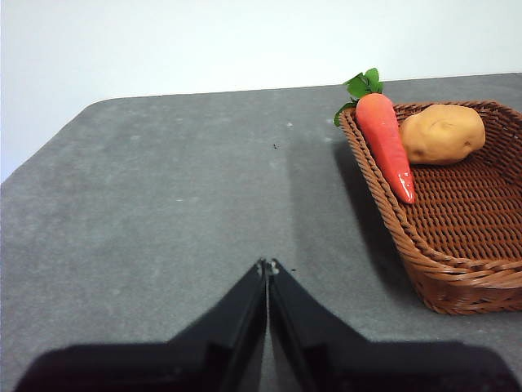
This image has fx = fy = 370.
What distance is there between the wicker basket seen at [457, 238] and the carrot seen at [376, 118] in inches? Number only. 5.8
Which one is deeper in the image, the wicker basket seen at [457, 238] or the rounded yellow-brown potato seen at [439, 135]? rounded yellow-brown potato
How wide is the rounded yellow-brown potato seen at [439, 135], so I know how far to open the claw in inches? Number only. 3.3
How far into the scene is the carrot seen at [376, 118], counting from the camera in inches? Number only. 15.3
